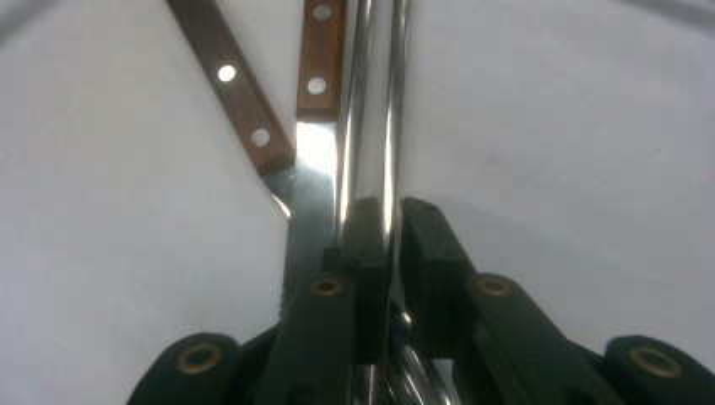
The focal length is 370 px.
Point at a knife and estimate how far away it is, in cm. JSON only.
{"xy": [248, 113], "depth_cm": 11.8}
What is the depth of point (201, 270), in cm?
11.8
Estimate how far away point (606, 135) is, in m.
0.115
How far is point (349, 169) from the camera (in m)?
0.107
